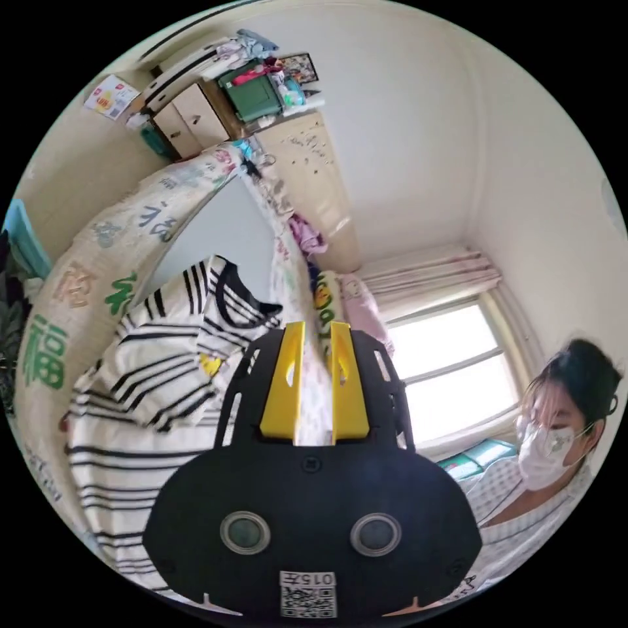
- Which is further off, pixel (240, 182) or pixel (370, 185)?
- Pixel (370, 185).
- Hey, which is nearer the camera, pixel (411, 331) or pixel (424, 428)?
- Pixel (424, 428).
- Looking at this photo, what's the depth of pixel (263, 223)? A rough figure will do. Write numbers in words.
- Three feet.
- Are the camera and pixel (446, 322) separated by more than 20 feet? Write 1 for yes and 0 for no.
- 0
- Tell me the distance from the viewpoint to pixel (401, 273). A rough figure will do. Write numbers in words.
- Seven feet.
